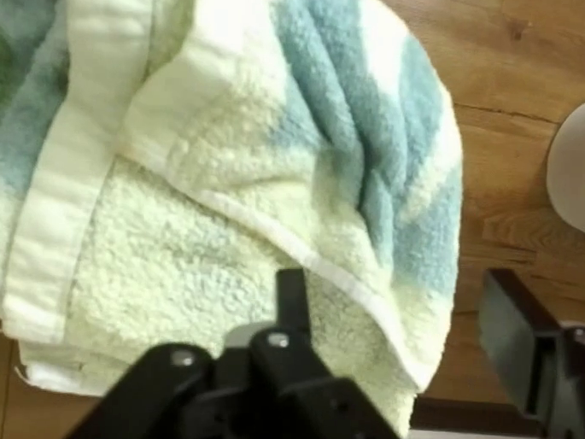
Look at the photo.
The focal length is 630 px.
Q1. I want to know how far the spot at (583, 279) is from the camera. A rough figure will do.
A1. 110 cm

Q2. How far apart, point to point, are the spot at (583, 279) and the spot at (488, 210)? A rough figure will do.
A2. 24 cm

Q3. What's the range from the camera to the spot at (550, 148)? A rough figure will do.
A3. 105 cm

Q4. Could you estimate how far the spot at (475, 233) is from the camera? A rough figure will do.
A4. 103 cm

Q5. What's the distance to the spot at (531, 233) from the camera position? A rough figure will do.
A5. 106 cm

